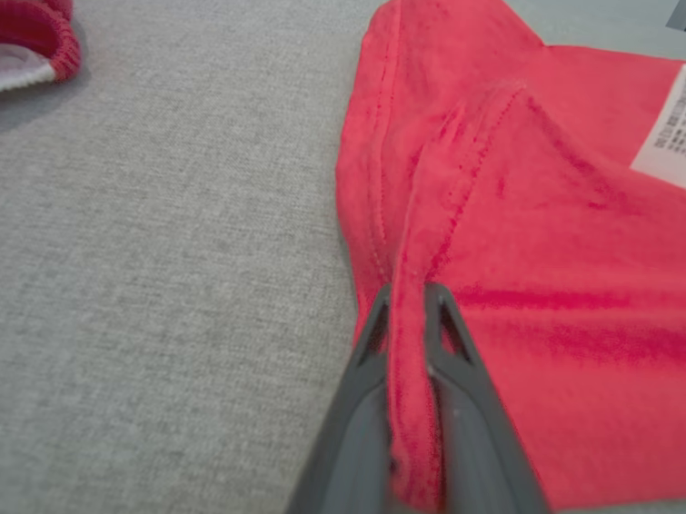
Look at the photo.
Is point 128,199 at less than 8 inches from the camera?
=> Yes.
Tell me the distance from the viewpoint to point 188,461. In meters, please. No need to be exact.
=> 0.10
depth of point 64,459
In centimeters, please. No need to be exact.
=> 10
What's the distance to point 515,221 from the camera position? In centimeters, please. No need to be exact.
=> 13
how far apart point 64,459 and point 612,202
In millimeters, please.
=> 158
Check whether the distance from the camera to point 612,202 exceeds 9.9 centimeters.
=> Yes.
